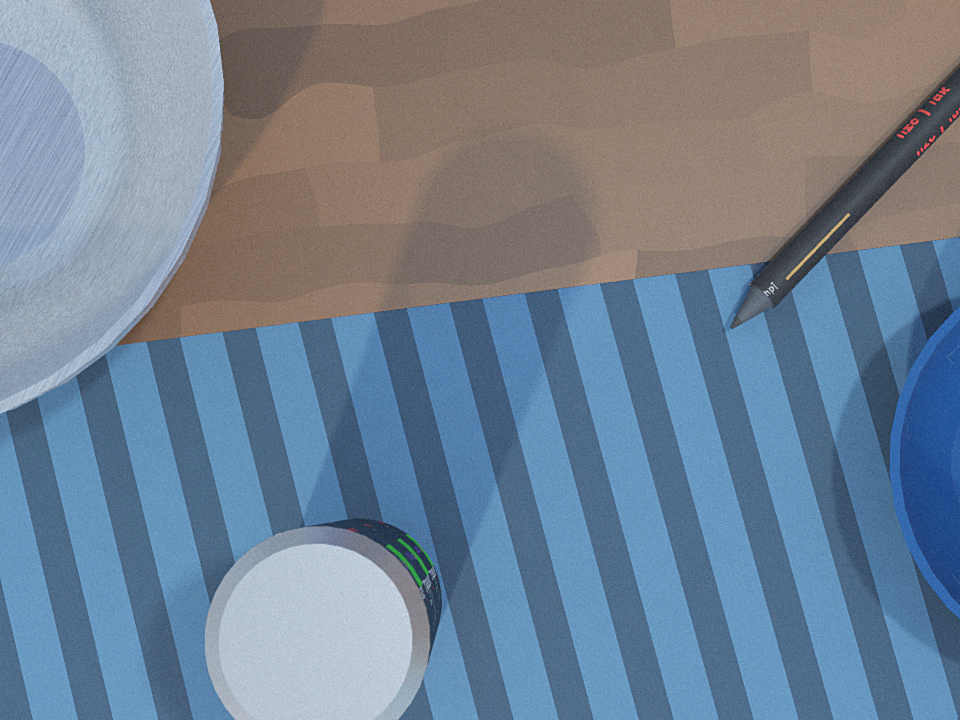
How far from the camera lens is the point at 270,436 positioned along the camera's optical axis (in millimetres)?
481

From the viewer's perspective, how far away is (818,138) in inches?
19.30

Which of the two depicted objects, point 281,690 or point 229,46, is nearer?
point 281,690

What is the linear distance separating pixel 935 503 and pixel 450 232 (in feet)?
0.59

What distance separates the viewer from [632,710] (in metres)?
0.47

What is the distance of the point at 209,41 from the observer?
0.42m

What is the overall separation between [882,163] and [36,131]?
277mm

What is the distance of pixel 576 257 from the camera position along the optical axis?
486mm

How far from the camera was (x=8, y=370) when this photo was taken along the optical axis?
1.478ft

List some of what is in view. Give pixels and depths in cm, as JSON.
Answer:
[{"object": "can", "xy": [324, 624], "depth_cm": 34.3}]

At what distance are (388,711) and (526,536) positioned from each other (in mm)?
143

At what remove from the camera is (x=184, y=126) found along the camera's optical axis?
0.46 meters

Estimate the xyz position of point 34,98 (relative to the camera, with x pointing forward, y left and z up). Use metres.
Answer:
(0.486, 0.147, 0.086)

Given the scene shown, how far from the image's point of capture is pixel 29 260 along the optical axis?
481 mm

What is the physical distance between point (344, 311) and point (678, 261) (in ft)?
0.36

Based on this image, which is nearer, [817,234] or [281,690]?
[281,690]

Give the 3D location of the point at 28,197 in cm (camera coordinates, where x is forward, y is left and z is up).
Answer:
(48.3, 14.8, 5.3)
